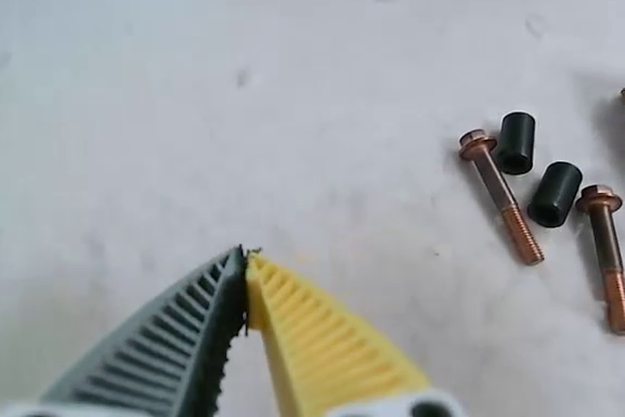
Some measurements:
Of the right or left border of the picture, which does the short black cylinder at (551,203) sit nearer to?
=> Right
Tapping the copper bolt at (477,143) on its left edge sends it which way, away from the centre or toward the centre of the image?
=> Away from the centre
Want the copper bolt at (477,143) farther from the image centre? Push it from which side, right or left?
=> Left
